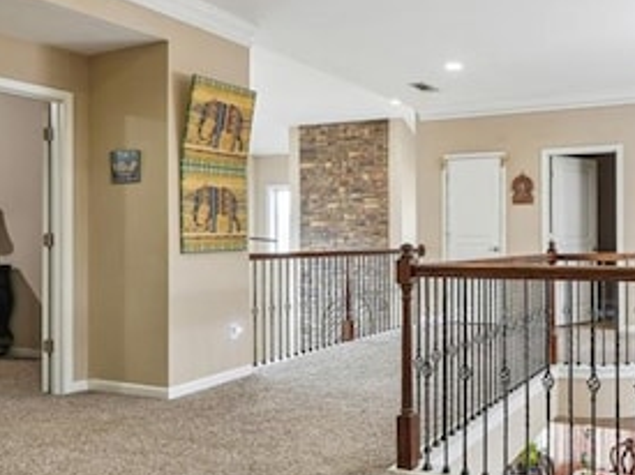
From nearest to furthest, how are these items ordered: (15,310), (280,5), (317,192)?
1. (280,5)
2. (15,310)
3. (317,192)

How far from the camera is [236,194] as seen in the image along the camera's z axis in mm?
5053

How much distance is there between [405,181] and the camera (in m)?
9.12

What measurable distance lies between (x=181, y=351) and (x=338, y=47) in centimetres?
265

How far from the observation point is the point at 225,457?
133 inches

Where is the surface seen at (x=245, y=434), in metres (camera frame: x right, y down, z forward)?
(-0.34, 1.07, 3.74)

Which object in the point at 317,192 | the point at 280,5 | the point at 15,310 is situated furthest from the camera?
the point at 317,192

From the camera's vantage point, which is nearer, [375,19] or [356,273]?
[375,19]

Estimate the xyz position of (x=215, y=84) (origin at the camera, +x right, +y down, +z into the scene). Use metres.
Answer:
(-0.63, -1.06, 4.70)

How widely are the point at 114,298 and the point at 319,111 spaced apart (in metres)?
4.79

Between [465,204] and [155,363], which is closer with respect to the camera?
[155,363]

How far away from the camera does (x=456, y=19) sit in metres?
4.53

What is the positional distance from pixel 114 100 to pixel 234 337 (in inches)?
73.5

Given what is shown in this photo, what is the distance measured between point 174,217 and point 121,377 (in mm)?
1164

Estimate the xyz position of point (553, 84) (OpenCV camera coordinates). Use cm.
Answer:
(242, -159, 624)

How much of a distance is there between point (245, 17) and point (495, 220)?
12.1 feet

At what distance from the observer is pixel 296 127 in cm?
997

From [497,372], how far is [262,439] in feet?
6.12

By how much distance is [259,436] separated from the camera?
3.68 metres

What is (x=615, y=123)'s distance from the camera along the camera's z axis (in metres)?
6.39

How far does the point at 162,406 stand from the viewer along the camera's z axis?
4413mm

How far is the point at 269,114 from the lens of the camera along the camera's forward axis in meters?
9.22
